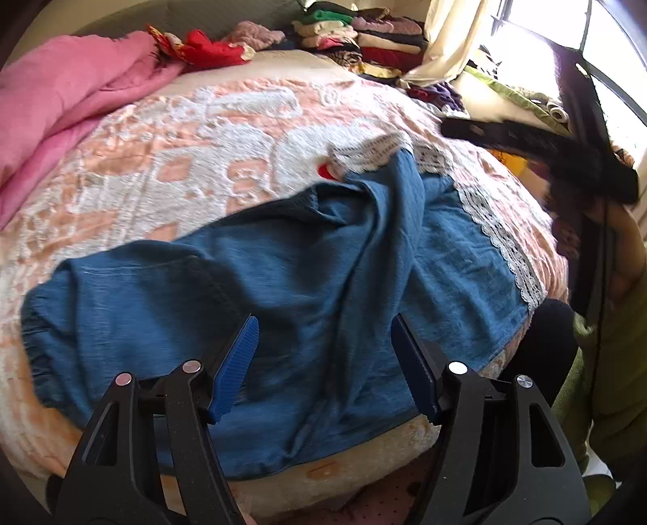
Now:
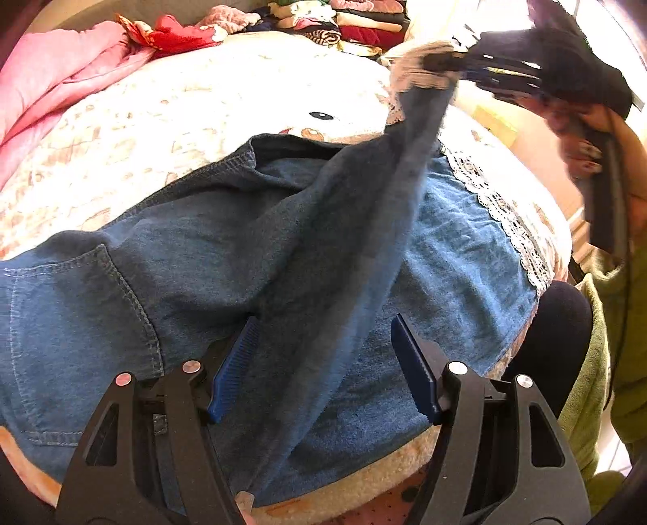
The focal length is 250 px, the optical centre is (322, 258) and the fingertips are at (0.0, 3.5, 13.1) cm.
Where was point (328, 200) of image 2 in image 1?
[370, 236]
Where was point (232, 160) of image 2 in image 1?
[299, 200]
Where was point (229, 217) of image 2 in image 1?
[294, 241]
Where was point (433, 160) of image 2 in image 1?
[446, 196]
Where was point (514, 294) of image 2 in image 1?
[508, 308]
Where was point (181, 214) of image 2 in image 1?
[257, 236]
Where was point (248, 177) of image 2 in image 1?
[310, 213]
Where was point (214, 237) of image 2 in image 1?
[284, 255]
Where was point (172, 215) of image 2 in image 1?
[249, 236]
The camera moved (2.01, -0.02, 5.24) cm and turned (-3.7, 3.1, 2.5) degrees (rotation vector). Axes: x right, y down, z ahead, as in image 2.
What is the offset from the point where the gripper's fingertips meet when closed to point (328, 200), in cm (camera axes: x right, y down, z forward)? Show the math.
In image 1: (370, 236)
Lens distortion: small
Without the rotation = (370, 236) rotated by (3.7, -3.1, -2.5) degrees = (355, 218)
Shift in x = 355 − 328 = 27 px
Pixels from centre = 355 − 322 = 33 px
Depth = (focal length × move right − pixels from centre × move ahead) / shift = (250 × 2.01 − 33 × 5.24) / 27 = (502.5 − 172.92) / 27 = 329.58 / 27 = 12.2 cm
Right of the camera = (x − centre x) × depth / focal length = (328 − 322) × 12.2 / 250 = 0.3 cm
Down from the camera = (y − centre y) × depth / focal length = (200 − 258) × 12.2 / 250 = -2.8 cm
Offset = (right, down, depth) − fingertips = (0.3, -2.8, 12.2) − (0.0, 3.5, 13.1) = (0.3, -6.3, -0.9) cm
Between the fingers? no
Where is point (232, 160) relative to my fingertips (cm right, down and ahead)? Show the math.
In image 1: (299, 200)
Lens distortion: too large to triangulate
Depth by eye ≈ 12.5 cm
Right of the camera ≈ -5.0 cm
Down from the camera ≈ -5.5 cm
Offset = (right, down, depth) − fingertips = (-5.0, -5.5, 12.5) − (0.0, 3.5, 13.1) = (-5.0, -9.0, -0.6) cm
Between the fingers? no
